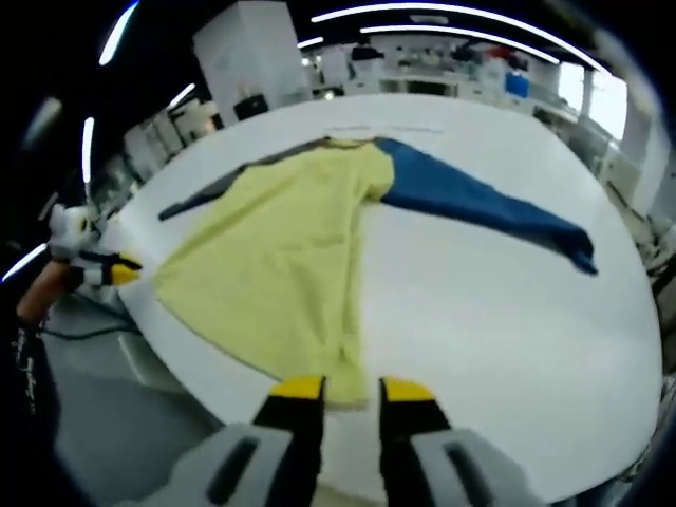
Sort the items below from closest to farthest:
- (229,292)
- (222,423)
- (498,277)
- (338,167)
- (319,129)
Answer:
(222,423)
(498,277)
(229,292)
(338,167)
(319,129)

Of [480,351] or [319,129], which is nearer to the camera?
[480,351]

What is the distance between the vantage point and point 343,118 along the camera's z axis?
1.757 feet

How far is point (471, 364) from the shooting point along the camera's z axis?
0.13 metres

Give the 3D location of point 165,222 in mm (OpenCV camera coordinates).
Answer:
(-428, -122, 382)

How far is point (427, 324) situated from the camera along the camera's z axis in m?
0.15

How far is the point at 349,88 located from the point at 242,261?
7.984ft

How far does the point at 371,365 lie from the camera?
0.14m

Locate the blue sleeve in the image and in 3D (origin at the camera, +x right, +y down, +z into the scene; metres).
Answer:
(486,206), at (0.161, -0.078, 0.212)

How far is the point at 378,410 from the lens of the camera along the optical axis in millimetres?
124

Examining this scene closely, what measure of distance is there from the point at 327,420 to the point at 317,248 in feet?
0.51

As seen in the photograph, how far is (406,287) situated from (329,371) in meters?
0.09

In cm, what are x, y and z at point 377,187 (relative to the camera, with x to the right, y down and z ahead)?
(3.8, -10.9, 26.3)

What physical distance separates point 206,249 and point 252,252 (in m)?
0.09

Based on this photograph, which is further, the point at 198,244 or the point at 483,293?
the point at 198,244

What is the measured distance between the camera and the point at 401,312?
0.541 feet

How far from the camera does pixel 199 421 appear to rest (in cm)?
12.8

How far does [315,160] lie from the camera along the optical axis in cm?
35.1
